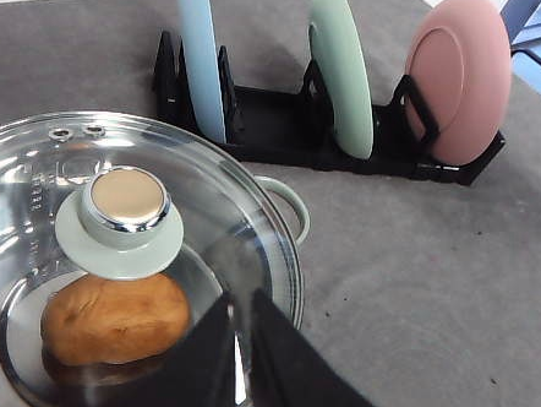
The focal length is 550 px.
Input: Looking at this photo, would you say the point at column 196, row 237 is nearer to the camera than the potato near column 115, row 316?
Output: no
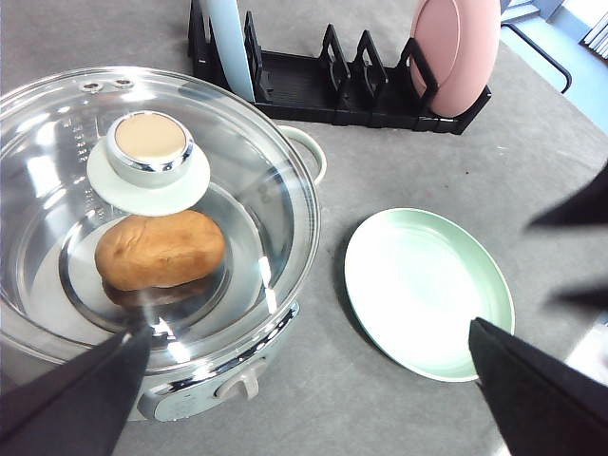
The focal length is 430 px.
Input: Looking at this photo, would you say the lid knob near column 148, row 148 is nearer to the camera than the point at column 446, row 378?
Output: yes
